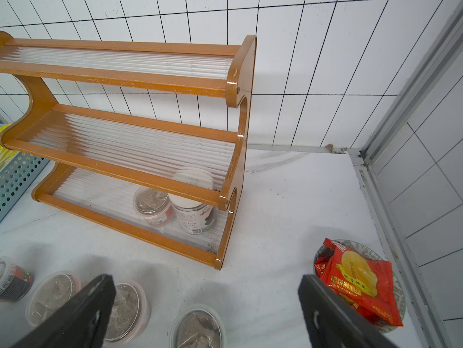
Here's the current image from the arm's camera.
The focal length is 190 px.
<question>How far is it, along the gripper's heading, from the fingertips to the red snack bag at <359, 278>?</question>
<answer>5 inches</answer>
<question>Side offset from my fingertips to the red snack bag at <359, 278>?</question>
<answer>right by 9 inches</answer>
